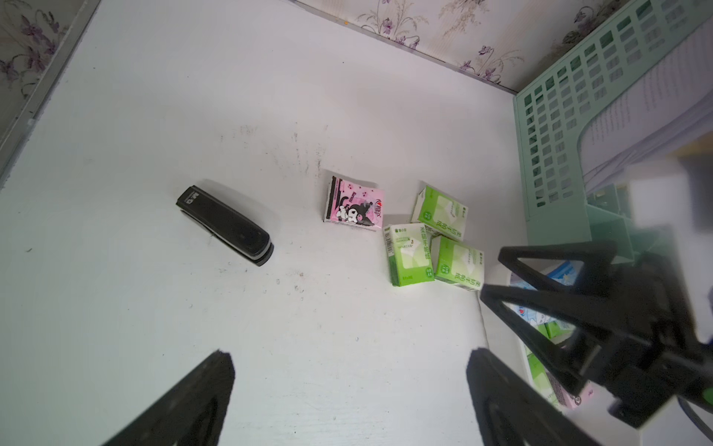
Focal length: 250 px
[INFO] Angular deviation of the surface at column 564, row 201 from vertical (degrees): 1°
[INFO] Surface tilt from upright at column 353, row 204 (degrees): 85°
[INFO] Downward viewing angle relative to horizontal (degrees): 66°
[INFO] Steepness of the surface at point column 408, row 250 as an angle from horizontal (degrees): 2°
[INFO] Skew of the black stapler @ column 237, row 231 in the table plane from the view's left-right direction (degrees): 32°
